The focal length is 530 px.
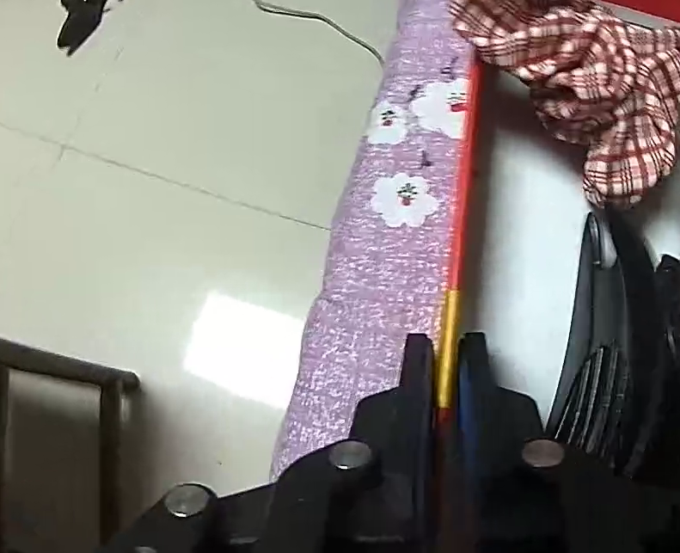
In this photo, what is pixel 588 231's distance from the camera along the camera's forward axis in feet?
0.431

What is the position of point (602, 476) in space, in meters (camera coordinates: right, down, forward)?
(0.038, 0.032, 0.070)

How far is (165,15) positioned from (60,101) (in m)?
0.331

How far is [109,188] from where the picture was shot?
3.394ft

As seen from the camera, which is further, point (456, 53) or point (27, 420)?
point (27, 420)

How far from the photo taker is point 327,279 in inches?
6.10

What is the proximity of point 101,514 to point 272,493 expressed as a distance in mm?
984

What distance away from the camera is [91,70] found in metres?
1.120

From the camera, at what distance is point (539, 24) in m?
0.109

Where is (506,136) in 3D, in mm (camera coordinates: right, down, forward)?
(49, -41, 146)

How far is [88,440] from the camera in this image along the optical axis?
0.889m

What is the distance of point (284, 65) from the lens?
1.066 metres

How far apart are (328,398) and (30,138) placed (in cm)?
126.4

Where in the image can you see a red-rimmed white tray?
[462,188]

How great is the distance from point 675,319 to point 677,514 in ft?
0.193

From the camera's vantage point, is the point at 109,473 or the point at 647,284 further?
the point at 109,473

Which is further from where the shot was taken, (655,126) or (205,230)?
(205,230)

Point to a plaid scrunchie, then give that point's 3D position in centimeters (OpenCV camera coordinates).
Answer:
(581,59), at (5.7, -5.2, 10.9)

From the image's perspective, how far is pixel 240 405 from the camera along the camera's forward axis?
2.984 feet
